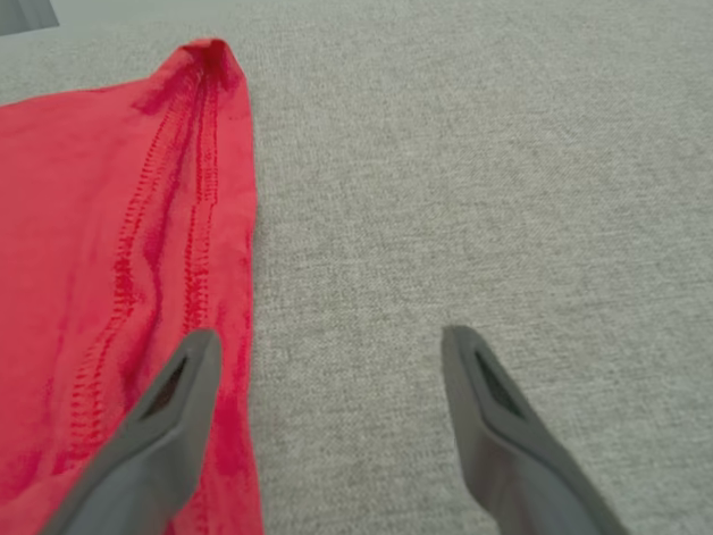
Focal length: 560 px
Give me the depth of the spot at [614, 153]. 0.183 m.
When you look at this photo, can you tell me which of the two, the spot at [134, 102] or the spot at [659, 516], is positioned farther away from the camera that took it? The spot at [134, 102].
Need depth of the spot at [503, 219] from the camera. 0.161 m.
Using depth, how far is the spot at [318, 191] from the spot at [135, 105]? 0.077 m.
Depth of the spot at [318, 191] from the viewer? 0.171 m.
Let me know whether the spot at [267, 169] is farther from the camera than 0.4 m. No.
